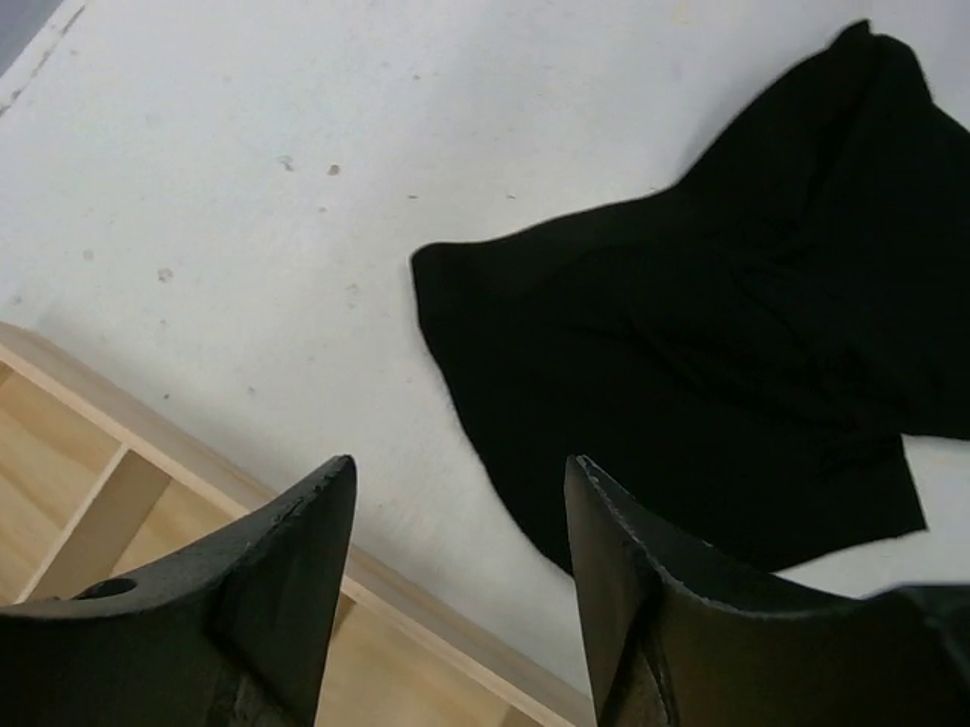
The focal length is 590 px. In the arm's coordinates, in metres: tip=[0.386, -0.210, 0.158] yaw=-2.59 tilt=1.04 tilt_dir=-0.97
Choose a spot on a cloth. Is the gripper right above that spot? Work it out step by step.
Cloth: pixel (735, 336)
Where the gripper would land: (497, 474)
Gap right in the picture ~ 0.117 m
Gap up in the picture ~ 0.066 m
Picture right, in the arm's axes = (cos(yaw), sin(yaw)) = (cos(-2.59), sin(-2.59)) = (-0.852, -0.524)
Picture up, in the arm's axes = (-sin(yaw), cos(yaw)) = (0.524, -0.852)
Move = gap right * picture right + gap up * picture up = 0.117 * (-0.852, -0.524) + 0.066 * (0.524, -0.852) = (-0.065, -0.118) m
Target = tip + move = (0.386, -0.210) + (-0.065, -0.118) = (0.321, -0.328) m
Length of the move = sqrt((-0.065)**2 + (-0.118)**2) = 0.135 m
Lined up (within 0.02 m)? 0.135 >= 0.02, so no
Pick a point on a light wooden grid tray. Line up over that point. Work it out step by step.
Light wooden grid tray: pixel (106, 488)
Where the gripper would land: (497, 474)
Gap right in the picture ~ -0.165 m
Gap up in the picture ~ -0.007 m
Picture right, in the arm's axes = (cos(yaw), sin(yaw)) = (cos(-2.59), sin(-2.59)) = (-0.852, -0.524)
Picture up, in the arm's axes = (-sin(yaw), cos(yaw)) = (0.524, -0.852)
Move = gap right * picture right + gap up * picture up = -0.165 * (-0.852, -0.524) + (-0.007) * (0.524, -0.852) = (0.137, 0.092) m
Target = tip + move = (0.386, -0.210) + (0.137, 0.092) = (0.523, -0.118) m
Length of the move = sqrt(0.137**2 + 0.092**2) = 0.165 m
Already lined up (within 0.02 m)? 0.165 >= 0.02, so no
